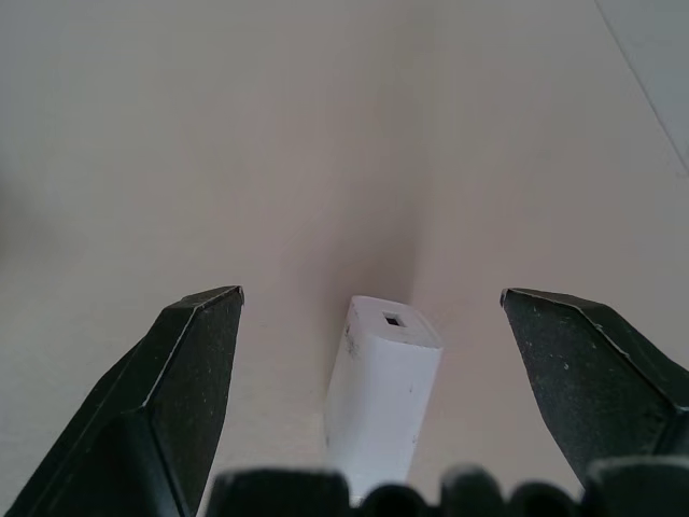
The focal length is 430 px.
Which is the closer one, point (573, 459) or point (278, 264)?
point (573, 459)

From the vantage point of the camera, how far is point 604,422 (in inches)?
2.71

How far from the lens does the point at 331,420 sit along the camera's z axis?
0.129 m

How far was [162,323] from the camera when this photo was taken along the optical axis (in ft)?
0.237

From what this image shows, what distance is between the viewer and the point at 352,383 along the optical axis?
11.9cm

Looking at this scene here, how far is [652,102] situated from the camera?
0.532 feet

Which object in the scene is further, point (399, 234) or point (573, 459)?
point (399, 234)

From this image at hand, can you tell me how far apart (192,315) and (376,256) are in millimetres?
83

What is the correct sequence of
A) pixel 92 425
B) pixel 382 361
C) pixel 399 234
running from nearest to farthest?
pixel 92 425, pixel 382 361, pixel 399 234

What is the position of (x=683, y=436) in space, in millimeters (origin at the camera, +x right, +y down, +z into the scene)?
(47, 25, 58)

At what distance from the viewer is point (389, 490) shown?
0.051 metres

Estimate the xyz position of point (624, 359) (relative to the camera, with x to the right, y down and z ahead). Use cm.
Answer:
(4.4, 1.6, 6.5)

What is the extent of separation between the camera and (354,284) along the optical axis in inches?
5.76

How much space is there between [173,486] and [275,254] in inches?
3.36

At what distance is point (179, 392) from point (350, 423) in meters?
0.063

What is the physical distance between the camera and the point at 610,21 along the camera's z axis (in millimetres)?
154

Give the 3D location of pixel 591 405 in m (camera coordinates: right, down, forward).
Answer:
(0.043, 0.025, 0.071)

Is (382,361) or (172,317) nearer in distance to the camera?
(172,317)

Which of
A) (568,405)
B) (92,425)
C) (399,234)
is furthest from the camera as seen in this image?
(399,234)

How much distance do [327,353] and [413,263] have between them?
43 millimetres

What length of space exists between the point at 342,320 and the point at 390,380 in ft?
0.121

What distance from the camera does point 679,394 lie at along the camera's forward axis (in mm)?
59
